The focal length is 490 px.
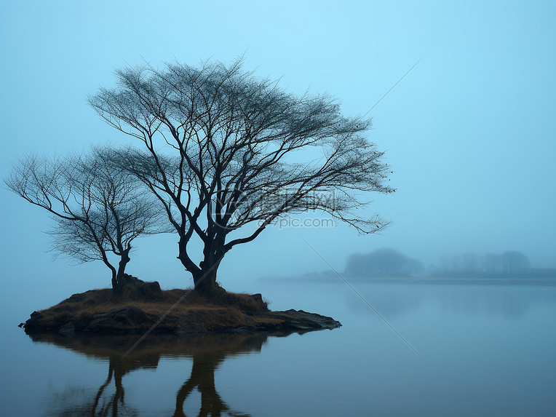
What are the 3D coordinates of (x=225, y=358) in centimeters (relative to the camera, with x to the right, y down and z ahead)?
(-113, 321, 1053)

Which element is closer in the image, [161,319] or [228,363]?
[228,363]

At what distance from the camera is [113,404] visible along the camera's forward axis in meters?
6.67

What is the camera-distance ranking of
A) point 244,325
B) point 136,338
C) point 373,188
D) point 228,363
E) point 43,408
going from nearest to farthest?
1. point 43,408
2. point 228,363
3. point 136,338
4. point 244,325
5. point 373,188

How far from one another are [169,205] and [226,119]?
168 inches

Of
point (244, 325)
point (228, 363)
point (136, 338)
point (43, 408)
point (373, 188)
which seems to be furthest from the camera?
point (373, 188)

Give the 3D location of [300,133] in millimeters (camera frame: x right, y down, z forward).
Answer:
(818, -2770, 18198)

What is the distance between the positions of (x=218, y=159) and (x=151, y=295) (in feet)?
18.0

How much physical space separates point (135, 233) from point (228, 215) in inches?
155

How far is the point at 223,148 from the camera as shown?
17899mm

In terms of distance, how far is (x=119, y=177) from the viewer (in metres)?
19.0

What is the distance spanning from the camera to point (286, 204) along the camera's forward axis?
18802 mm

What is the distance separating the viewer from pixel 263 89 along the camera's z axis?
56.7 ft

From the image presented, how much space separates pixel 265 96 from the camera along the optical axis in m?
17.2

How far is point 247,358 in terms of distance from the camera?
10.7 metres

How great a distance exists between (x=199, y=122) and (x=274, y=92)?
2.88m

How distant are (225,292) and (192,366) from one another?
29.5 feet

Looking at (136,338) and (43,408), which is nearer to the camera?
(43,408)

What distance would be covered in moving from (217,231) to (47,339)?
7.12m

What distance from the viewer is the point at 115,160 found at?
60.6 feet

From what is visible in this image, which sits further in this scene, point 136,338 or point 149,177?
point 149,177

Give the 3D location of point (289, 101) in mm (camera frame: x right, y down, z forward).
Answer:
(407, -3881, 17865)

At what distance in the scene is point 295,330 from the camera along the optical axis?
16852 mm
